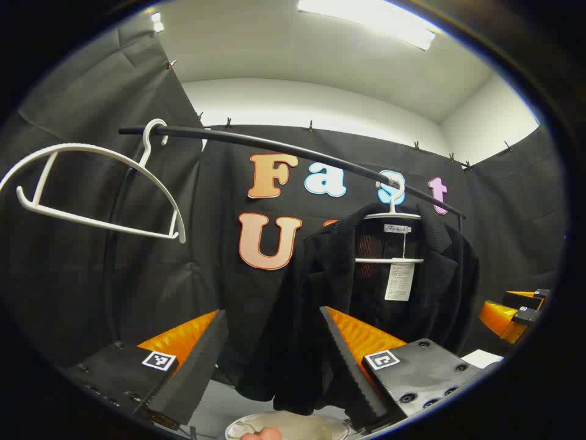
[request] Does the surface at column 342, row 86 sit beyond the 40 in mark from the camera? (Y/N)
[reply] Y.
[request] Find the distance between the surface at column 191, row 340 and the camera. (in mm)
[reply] 86 mm.
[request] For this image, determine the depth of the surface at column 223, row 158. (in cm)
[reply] 112.2 cm.
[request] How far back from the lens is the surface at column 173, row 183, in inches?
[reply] 33.0 in.
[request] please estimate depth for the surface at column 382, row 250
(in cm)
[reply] 34.9 cm.
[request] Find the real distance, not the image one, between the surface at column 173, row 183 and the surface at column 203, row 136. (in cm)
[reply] 74.1 cm.
